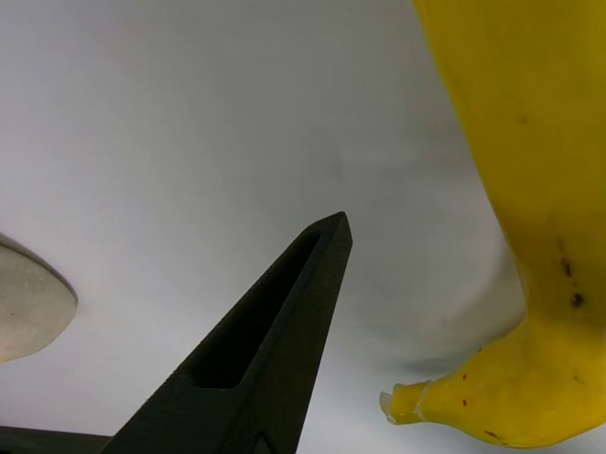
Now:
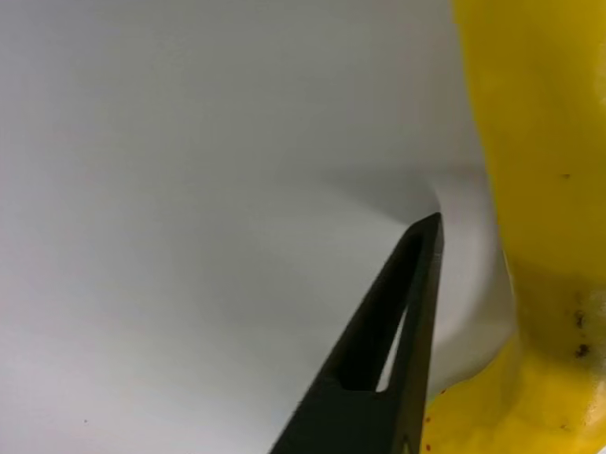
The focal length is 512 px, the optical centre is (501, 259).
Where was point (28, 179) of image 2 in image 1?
[103, 149]
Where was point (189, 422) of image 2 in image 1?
hidden
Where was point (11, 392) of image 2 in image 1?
[123, 346]
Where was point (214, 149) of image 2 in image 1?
[233, 106]
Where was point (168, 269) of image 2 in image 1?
[217, 221]
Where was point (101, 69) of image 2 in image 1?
[138, 44]
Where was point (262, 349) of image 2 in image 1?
hidden
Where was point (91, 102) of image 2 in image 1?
[136, 75]
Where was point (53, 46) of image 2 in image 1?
[101, 30]
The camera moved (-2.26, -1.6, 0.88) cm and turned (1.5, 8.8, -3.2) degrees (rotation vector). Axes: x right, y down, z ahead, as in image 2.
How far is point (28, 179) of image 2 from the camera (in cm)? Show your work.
In image 1: (103, 149)
Lens distortion: too large to triangulate
Estimated depth: about 11.6 cm
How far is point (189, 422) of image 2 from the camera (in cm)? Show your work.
In image 1: hidden, so can't triangulate
Estimated depth: about 19.9 cm
